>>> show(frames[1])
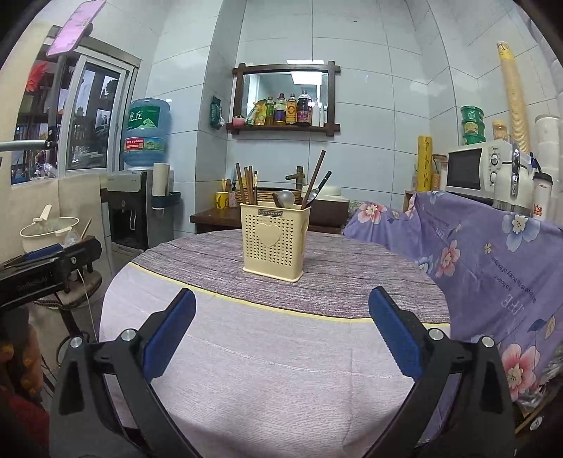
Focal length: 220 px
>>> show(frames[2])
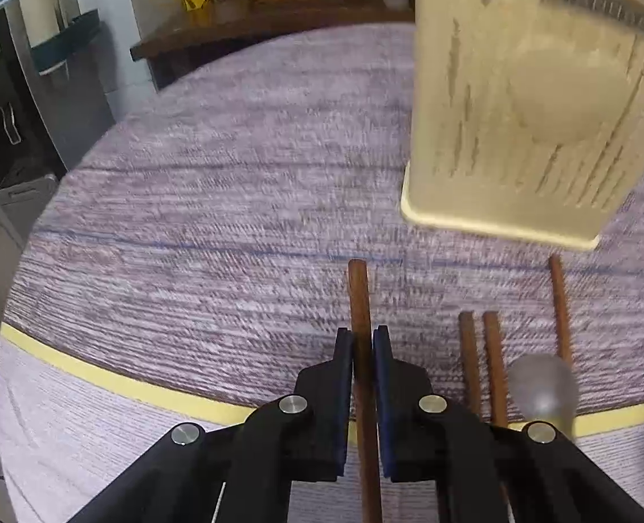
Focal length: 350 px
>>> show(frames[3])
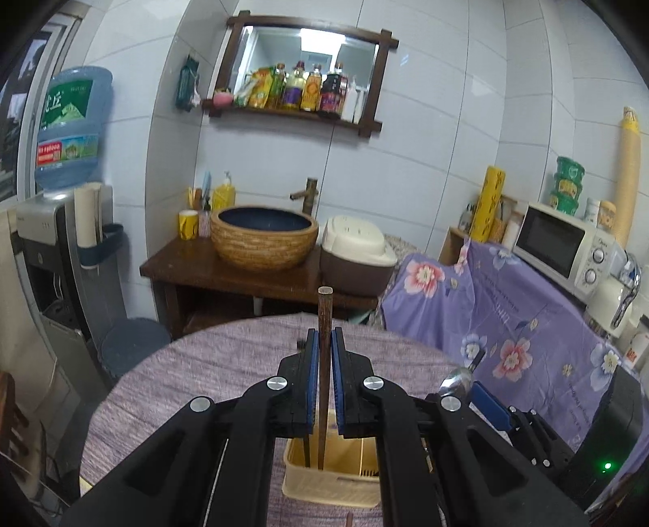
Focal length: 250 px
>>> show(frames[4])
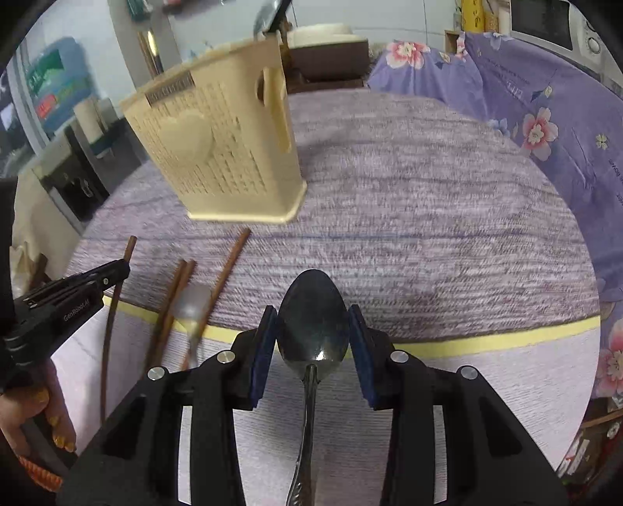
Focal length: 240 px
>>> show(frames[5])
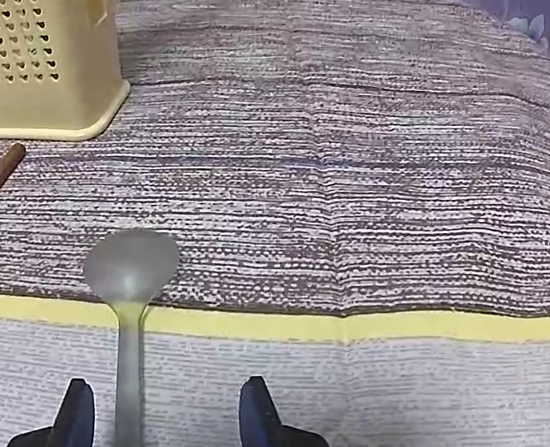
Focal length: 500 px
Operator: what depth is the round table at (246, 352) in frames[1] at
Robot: About 0.246m
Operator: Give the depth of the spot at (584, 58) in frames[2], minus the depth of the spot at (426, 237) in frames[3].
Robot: -1.121m
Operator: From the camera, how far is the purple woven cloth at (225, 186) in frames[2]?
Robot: About 0.236m
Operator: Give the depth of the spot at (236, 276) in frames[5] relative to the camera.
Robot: About 0.183m
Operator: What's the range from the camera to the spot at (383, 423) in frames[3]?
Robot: About 0.060m
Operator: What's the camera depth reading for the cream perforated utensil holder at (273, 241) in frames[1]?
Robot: About 0.446m
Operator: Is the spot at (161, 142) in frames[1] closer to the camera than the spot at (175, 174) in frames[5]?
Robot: Nope
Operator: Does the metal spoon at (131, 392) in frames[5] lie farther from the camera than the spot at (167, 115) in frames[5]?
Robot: Nope
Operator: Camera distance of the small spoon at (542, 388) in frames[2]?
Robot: About 0.133m
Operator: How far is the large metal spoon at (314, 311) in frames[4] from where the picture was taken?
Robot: About 0.117m
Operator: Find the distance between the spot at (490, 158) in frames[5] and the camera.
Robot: About 0.239m
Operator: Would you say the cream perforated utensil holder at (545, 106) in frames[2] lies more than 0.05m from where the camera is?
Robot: Yep
